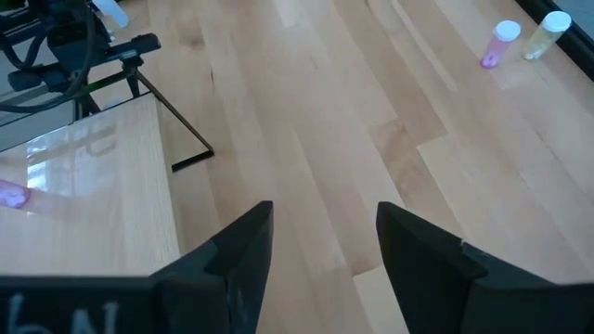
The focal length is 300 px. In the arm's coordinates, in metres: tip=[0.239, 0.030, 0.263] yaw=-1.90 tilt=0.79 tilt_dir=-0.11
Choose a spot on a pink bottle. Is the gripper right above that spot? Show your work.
Pink bottle: at (508, 29)
Spot straight below the gripper: (351, 270)
Error right in the image ≈ 0.212 m
Error up in the image ≈ 0.275 m
Image right, in the arm's axes = (cos(yaw), sin(yaw)) = (cos(-1.90), sin(-1.90)) = (-0.323, -0.946)
Image up, in the arm's axes = (-sin(yaw), cos(yaw)) = (0.946, -0.323)
Move = error right · image right + error up · image up = 0.212 · (-0.323, -0.946) + 0.275 · (0.946, -0.323) = (0.192, -0.289) m
Target = tip + move = (0.239, 0.030) + (0.192, -0.289) = (0.431, -0.259) m
Distance to move = √(0.192² + (-0.289)²) = 0.347 m
Lined up (within 0.02 m)? 0.347 ≥ 0.02, so no
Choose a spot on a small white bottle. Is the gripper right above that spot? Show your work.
Small white bottle: at (555, 23)
Spot straight below the gripper: (351, 270)
Error right in the image ≈ 0.264 m
Error up in the image ≈ 0.275 m
Image right, in the arm's axes = (cos(yaw), sin(yaw)) = (cos(-1.90), sin(-1.90)) = (-0.323, -0.946)
Image up, in the arm's axes = (-sin(yaw), cos(yaw)) = (0.946, -0.323)
Move = error right · image right + error up · image up = 0.264 · (-0.323, -0.946) + 0.275 · (0.946, -0.323) = (0.175, -0.339) m
Target = tip + move = (0.239, 0.030) + (0.175, -0.339) = (0.414, -0.309) m
Distance to move = √(0.175² + (-0.339)²) = 0.382 m
Lined up (within 0.02 m)? 0.382 ≥ 0.02, so no
